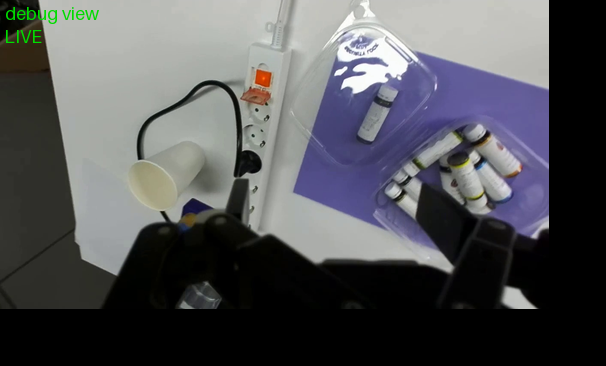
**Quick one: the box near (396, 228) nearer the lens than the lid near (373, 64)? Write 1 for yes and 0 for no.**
0

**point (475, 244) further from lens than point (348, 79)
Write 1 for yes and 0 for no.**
0

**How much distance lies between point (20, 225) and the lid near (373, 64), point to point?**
It comes to 1279 mm.

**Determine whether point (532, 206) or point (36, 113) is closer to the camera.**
Point (532, 206) is the nearer one.

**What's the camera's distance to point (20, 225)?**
1096 mm from the camera.

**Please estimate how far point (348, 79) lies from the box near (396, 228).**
~247 mm

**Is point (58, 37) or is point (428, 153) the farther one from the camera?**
Looks like point (58, 37).

